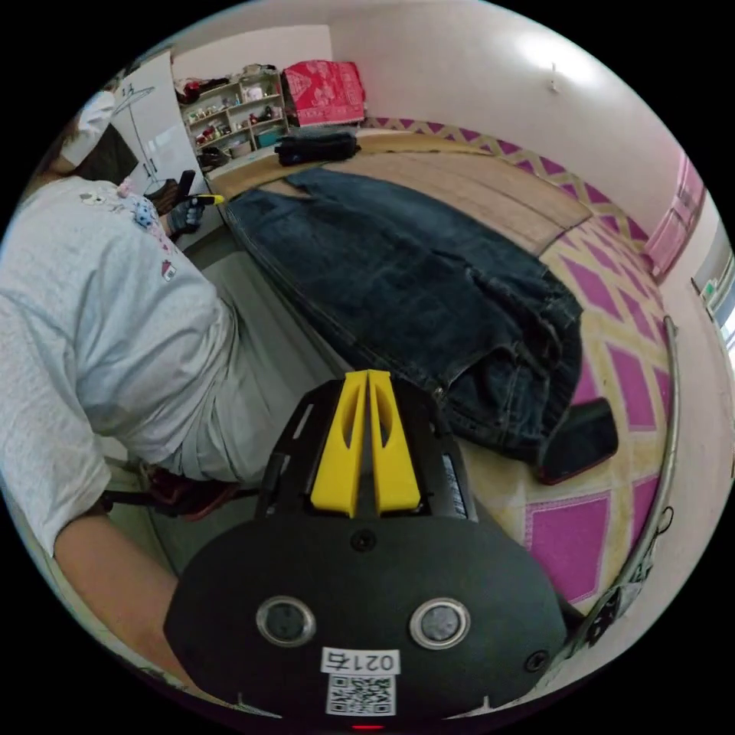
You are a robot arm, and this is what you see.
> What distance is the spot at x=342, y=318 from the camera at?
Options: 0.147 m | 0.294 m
0.294 m
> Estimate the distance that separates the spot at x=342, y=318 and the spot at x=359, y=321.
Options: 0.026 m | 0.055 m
0.026 m
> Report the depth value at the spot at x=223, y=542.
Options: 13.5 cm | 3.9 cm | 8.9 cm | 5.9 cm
3.9 cm
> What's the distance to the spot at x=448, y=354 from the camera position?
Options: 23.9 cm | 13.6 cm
23.9 cm
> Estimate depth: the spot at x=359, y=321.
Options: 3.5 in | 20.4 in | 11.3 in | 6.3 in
11.3 in
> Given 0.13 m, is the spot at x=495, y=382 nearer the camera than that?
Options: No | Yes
No
